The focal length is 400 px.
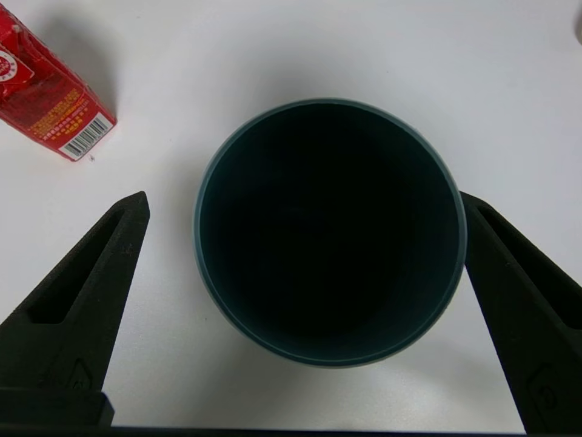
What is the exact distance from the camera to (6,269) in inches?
7.89

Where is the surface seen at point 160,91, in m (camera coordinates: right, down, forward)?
(-0.078, -0.075, 0.231)

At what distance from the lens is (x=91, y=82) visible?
22.8 cm

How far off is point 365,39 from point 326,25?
26 mm

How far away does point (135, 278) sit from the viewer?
8.14 inches

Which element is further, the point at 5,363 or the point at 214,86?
the point at 214,86

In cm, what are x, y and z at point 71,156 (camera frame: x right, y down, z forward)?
(-12.2, -3.4, 21.0)

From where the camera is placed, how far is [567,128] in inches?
9.92

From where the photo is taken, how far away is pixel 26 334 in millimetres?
71

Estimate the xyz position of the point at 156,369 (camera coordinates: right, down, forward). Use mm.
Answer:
(-70, 78, 198)

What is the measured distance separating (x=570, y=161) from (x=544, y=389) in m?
0.211

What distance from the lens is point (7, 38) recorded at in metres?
0.139

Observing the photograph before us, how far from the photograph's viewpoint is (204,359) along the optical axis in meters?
0.201

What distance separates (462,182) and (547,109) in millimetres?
75

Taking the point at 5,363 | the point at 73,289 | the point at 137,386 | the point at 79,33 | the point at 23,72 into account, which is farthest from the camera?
the point at 79,33

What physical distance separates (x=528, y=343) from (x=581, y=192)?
19.9 centimetres

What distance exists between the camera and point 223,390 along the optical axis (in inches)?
7.83

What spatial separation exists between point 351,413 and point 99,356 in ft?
0.507

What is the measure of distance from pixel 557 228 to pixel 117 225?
24.0cm

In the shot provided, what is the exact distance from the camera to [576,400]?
0.248 ft

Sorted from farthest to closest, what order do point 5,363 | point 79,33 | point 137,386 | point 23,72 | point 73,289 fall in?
point 79,33 > point 137,386 > point 23,72 > point 73,289 > point 5,363

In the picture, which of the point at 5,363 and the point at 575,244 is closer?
the point at 5,363

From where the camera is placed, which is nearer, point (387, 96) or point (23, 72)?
point (23, 72)
